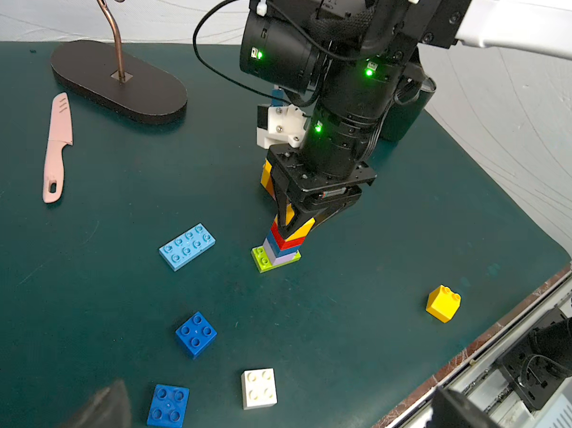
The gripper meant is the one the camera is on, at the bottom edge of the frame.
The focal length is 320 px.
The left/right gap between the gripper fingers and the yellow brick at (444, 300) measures 232 millimeters to the right.
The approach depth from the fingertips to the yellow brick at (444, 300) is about 294 millimeters.
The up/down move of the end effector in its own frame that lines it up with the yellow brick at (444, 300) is 199 millimeters down.
